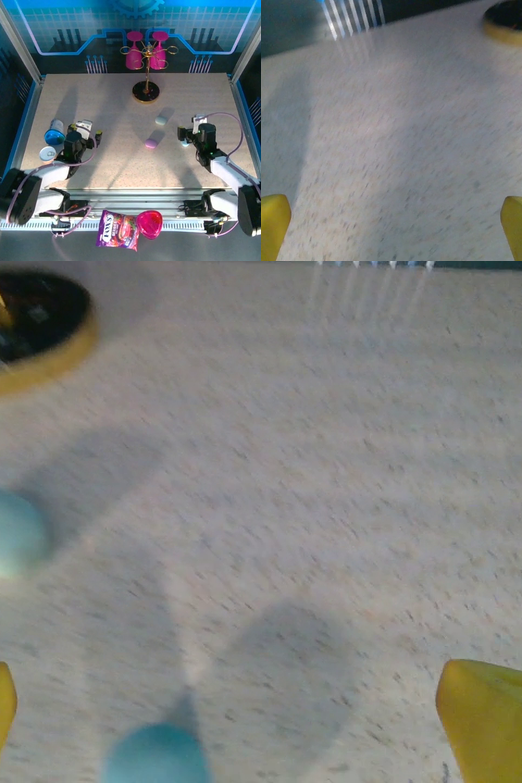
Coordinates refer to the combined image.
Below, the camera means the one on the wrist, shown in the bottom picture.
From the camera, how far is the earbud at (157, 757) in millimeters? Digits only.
154
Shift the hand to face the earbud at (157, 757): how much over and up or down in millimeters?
24 left / 72 down
